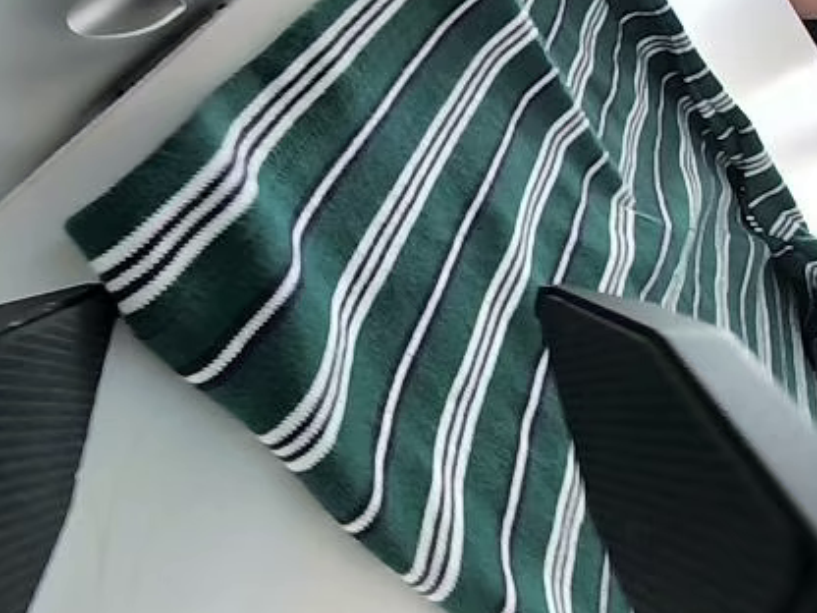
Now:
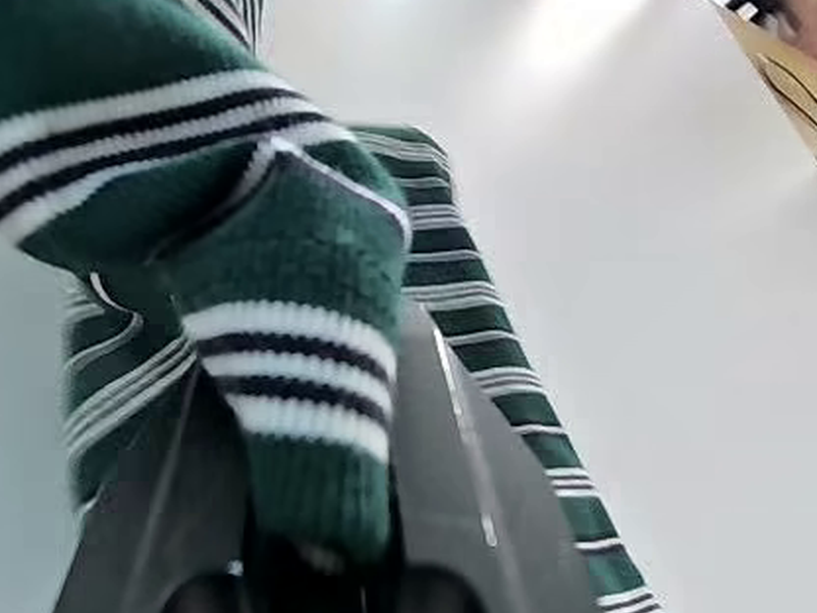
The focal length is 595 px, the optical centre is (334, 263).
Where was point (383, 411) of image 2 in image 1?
moved
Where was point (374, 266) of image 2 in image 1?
moved
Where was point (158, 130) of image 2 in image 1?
moved
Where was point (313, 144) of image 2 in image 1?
moved
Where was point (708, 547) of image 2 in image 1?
out of view
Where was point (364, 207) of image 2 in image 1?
moved
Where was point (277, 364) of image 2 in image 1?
moved
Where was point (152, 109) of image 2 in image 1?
moved
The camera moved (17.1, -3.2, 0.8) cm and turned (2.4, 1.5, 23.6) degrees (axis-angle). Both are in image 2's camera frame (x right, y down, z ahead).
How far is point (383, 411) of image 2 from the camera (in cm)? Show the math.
Same point in image 1: it moved, so can't triangulate
Estimated depth: about 6.1 cm
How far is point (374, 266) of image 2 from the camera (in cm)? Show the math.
Same point in image 1: it moved, so can't triangulate
Estimated depth: about 6.3 cm
